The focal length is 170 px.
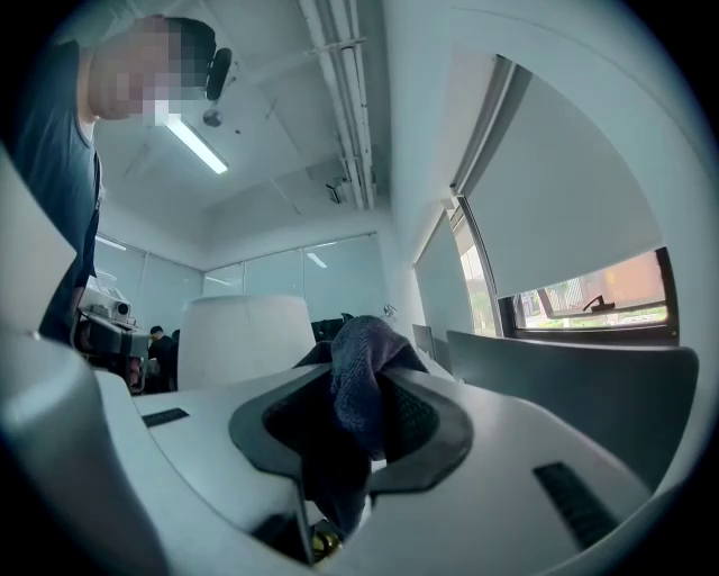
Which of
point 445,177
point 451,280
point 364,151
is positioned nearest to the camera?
point 445,177

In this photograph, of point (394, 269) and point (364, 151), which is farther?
point (394, 269)

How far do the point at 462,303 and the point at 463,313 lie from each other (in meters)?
0.062

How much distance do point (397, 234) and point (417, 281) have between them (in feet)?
2.386

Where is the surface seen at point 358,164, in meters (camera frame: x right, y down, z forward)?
(0.012, -1.425, 1.773)

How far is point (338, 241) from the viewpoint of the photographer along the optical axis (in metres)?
2.534

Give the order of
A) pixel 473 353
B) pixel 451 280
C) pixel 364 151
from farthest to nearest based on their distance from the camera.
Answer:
pixel 364 151 → pixel 451 280 → pixel 473 353

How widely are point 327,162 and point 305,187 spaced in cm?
59.1

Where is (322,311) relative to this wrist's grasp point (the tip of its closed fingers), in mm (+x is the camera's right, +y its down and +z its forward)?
(-491, 324, 2257)

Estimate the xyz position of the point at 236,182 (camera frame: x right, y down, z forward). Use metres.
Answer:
(-2.258, -1.892, 2.471)

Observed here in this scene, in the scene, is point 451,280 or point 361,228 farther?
point 361,228

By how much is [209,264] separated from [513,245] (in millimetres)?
4306

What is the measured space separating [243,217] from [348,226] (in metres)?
2.183

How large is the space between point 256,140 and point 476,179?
2.885 meters

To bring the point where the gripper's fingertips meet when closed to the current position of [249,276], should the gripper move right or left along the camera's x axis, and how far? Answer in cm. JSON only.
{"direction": "left", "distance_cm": 185.3}

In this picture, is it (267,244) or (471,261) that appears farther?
(267,244)

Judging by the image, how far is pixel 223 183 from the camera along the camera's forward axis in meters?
2.378

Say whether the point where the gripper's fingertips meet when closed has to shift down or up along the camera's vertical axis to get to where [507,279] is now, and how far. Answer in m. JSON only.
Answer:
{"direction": "up", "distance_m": 0.074}

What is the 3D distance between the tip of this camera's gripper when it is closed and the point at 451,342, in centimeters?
76.8

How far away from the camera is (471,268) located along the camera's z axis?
2.818ft

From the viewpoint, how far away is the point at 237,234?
9.229 feet

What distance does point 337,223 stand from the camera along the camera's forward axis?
2.592m

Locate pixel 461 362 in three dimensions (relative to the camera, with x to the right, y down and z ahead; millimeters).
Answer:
(426, 323, 600)

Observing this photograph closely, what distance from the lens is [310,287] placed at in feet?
8.056

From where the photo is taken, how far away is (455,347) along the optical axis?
65.2cm

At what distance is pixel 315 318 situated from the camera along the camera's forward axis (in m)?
2.353

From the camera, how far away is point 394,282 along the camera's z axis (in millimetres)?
2303
